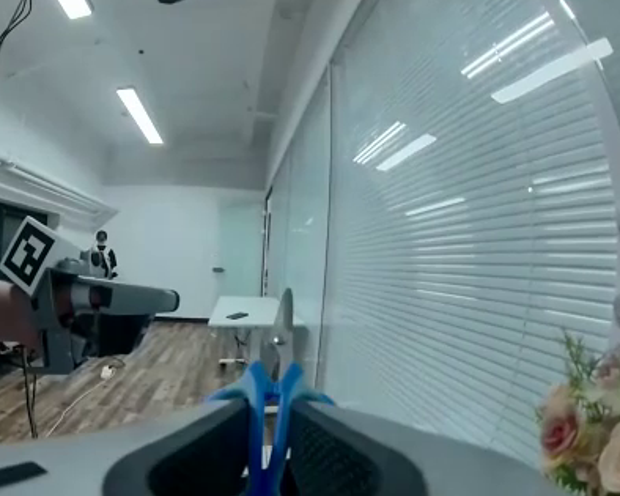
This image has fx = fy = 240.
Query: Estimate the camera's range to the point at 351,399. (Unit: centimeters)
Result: about 84.2 cm
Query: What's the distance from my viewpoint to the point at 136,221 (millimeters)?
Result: about 3742 mm
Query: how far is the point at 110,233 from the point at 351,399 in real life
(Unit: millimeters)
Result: about 4847 mm
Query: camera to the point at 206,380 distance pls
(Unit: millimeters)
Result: about 1953 mm
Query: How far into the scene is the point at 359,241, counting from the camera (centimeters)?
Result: about 96.3 cm
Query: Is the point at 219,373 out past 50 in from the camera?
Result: yep
